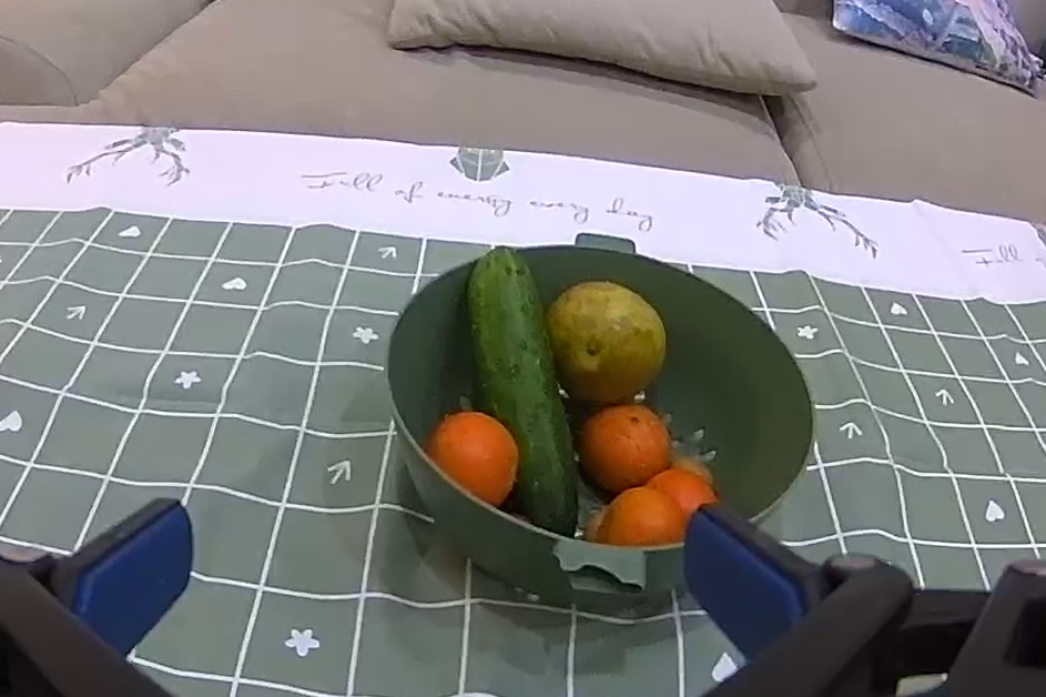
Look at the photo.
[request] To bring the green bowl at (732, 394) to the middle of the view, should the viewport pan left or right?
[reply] right
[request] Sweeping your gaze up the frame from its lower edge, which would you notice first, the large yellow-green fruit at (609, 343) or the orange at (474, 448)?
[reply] the orange
